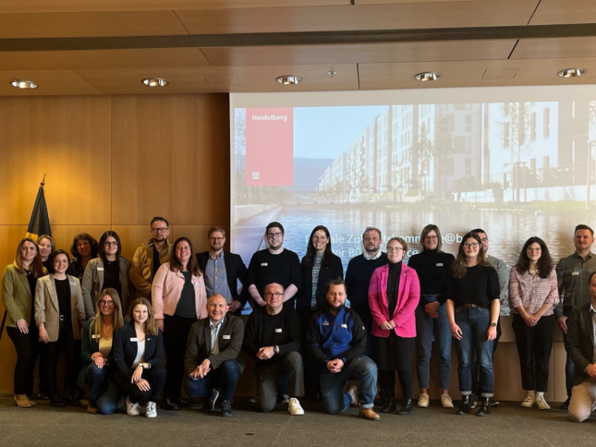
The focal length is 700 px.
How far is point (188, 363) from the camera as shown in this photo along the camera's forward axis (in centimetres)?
573

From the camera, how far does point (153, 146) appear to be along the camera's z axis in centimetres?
724

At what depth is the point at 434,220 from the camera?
6697 mm

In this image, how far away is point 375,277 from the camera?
5.92 m

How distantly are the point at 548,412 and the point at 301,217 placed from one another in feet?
9.44

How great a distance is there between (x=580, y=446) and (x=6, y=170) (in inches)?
236

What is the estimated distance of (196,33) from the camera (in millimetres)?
5510

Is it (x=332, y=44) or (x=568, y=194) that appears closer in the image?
(x=332, y=44)

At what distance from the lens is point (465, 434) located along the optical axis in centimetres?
495

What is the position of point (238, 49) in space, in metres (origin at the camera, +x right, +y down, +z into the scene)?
(-0.48, -1.41, 5.67)

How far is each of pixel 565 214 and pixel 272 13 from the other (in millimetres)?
3436

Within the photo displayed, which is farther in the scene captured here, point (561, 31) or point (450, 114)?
point (450, 114)

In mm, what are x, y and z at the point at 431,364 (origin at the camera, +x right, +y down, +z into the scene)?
(1257, 1331, 6532)

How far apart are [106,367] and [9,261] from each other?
2.26 metres

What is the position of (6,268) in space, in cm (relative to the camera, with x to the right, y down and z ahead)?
(-259, 40, 634)

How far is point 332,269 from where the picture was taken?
6.21 m

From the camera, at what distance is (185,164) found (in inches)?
283

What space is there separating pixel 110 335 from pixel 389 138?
3.17m

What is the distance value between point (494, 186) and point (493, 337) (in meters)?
1.64

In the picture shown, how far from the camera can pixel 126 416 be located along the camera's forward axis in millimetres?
5584
